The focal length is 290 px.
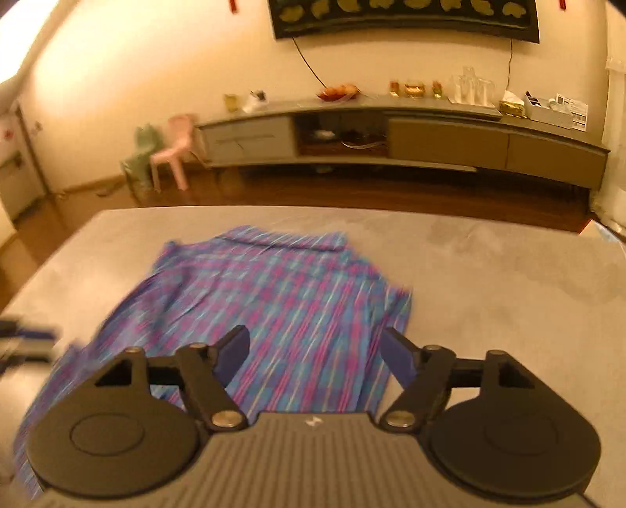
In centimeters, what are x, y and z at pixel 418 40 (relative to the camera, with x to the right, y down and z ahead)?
(55.3, -127.6, 116.3)

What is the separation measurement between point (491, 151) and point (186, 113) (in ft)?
6.99

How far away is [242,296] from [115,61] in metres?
2.89

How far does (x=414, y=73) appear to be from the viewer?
51.62 inches

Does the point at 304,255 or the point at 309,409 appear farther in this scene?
the point at 304,255

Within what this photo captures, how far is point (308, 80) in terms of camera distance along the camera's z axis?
1.53m

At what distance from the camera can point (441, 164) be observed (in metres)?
1.29

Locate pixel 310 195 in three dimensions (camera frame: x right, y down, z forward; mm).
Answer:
(-43, -420, 1582)

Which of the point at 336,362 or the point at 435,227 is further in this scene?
the point at 435,227

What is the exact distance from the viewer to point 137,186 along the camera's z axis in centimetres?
226.4

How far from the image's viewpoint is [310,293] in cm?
31.6

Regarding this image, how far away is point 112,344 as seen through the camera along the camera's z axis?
0.28 meters

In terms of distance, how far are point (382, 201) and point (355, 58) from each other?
88.8 cm

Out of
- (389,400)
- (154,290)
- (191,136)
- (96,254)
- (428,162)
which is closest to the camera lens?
(389,400)

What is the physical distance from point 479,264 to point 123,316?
17.62 inches

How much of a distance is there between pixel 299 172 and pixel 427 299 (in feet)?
5.55

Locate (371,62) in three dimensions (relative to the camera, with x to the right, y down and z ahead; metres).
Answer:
(0.311, -1.203, 1.347)

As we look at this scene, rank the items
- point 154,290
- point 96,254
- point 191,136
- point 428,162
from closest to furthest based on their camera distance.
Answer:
point 154,290 < point 96,254 < point 428,162 < point 191,136

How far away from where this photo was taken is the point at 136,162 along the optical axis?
6.724ft

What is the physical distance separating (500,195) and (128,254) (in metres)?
1.66

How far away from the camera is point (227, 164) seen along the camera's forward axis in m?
1.74

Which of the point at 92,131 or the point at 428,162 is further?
the point at 92,131

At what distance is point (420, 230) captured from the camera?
37.0cm
